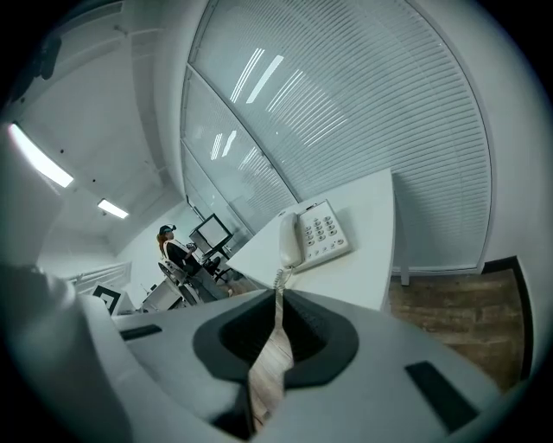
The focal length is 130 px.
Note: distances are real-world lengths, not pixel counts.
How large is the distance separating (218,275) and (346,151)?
3.285 meters

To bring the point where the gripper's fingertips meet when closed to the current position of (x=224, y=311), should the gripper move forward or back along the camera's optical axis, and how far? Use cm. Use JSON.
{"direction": "back", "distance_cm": 4.0}

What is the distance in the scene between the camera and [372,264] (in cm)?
18.5

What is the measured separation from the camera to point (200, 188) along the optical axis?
2.105 metres

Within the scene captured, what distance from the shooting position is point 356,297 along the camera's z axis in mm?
159

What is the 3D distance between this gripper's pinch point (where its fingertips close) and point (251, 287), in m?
2.116

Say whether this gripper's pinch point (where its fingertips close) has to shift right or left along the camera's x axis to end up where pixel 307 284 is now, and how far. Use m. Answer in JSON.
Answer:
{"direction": "right", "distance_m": 0.066}

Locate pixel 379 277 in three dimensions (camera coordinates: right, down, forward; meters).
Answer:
(0.152, 0.082, 0.157)

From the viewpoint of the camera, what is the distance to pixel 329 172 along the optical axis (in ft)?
2.161

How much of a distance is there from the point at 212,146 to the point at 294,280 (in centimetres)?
144.3

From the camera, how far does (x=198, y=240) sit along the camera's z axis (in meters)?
2.015

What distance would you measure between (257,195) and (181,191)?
367.3cm

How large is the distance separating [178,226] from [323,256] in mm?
4593

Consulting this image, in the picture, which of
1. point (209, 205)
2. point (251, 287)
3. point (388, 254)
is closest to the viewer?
point (388, 254)

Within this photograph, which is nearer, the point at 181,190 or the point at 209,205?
the point at 209,205

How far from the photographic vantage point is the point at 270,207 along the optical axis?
1171 mm

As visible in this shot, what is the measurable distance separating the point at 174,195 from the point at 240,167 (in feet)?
13.236

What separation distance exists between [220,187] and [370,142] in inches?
63.46

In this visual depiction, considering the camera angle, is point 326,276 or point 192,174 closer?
point 326,276

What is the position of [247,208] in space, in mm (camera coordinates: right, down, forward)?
(-346, -164, 1463)

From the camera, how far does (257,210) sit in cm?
135.4

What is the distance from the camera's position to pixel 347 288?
181 mm

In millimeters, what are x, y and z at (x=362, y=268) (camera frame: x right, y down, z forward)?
(144, 79, 193)

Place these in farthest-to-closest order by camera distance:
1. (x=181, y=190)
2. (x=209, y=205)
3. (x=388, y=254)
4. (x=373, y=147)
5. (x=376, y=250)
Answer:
(x=181, y=190), (x=209, y=205), (x=373, y=147), (x=376, y=250), (x=388, y=254)

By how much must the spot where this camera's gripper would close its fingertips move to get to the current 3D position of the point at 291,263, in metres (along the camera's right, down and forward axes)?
(0.037, 0.037, 0.173)

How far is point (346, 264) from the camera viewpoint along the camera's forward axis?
0.224 meters

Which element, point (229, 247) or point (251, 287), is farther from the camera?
point (229, 247)
